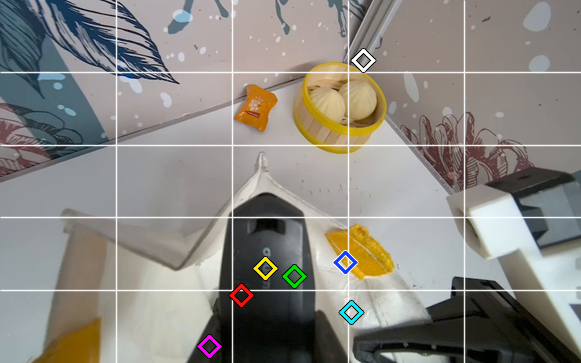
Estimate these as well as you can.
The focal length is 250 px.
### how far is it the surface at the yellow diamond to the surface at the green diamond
I'd say 0.4 inches.

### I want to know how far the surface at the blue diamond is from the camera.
The depth is 6.9 inches.

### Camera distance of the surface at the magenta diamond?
Close to 2.9 inches.

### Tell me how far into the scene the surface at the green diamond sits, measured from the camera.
3.2 inches or so.

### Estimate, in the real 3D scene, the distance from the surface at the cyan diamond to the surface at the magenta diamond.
About 5.2 inches apart.

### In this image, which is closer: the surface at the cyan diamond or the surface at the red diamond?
The surface at the red diamond, by the look of it.

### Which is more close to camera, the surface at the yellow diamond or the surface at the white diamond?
The surface at the yellow diamond is nearer.

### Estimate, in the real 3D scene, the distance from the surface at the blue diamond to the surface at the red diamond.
roughly 4.4 inches

